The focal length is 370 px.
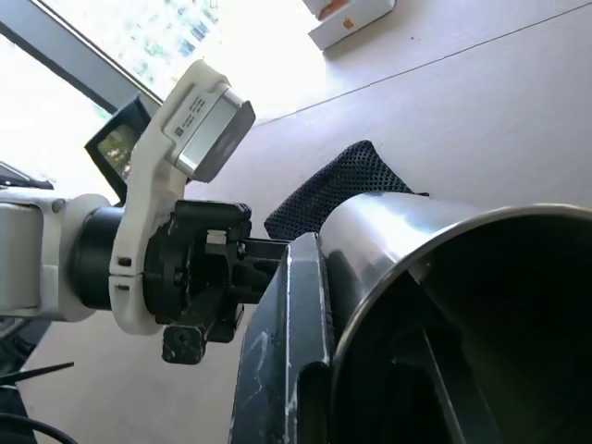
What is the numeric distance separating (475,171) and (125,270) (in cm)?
18.7

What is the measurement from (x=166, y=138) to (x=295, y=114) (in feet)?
0.910

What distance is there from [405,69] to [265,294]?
0.971 feet

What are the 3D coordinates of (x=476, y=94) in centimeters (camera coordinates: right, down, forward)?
(12.1, -8.4, 23.7)

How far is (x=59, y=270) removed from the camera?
0.485 feet

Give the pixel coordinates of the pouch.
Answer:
(338, 185)

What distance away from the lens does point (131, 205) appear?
14.6cm

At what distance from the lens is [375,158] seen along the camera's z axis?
0.857 ft

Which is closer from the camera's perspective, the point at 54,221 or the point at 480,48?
the point at 54,221

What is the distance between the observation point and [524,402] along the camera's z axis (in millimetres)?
89

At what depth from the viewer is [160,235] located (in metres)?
0.149

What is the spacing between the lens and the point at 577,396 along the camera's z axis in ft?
0.271

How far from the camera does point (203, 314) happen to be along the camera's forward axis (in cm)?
12.9

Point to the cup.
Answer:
[407,240]

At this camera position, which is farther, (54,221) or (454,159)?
(454,159)

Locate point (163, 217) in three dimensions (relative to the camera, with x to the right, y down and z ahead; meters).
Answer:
(-0.054, -0.002, 0.153)

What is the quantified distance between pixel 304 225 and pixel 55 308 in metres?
0.168

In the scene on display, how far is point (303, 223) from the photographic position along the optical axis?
27.6 centimetres

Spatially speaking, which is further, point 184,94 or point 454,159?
point 454,159
